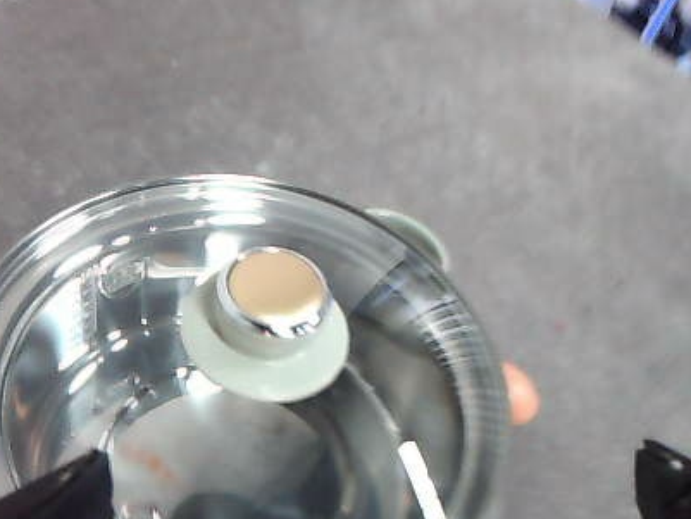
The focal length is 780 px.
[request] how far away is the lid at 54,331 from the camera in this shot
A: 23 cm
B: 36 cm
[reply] B
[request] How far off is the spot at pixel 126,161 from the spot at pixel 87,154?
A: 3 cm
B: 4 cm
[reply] A
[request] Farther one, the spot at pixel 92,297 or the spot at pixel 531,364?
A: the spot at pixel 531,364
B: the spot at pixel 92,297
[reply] A
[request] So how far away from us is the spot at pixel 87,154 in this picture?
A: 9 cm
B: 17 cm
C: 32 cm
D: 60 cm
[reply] D
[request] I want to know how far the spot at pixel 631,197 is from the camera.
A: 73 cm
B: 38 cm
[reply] A
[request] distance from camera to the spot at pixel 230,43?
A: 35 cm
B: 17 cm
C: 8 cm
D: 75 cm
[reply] D
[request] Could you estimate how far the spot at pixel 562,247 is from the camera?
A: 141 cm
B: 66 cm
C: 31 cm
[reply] B
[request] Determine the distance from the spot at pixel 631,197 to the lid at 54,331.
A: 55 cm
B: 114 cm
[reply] A
